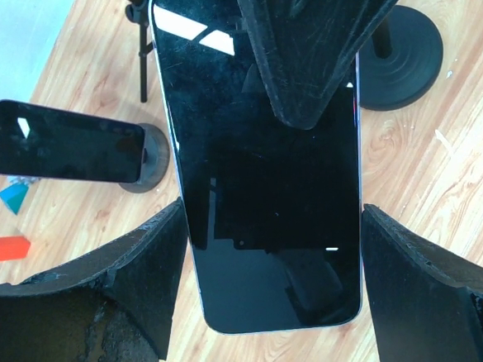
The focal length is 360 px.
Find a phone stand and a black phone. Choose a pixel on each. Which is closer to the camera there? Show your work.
Phone stand: at (157, 151), depth ≈ 45.8 cm
Black phone: at (54, 143), depth ≈ 35.6 cm
Compare the depths: 35.6 < 45.8
Closer to the camera: black phone
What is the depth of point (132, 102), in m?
0.498
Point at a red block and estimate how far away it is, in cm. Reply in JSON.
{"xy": [3, 248], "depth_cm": 50.0}
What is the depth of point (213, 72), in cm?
12.5
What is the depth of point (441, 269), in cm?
8.2
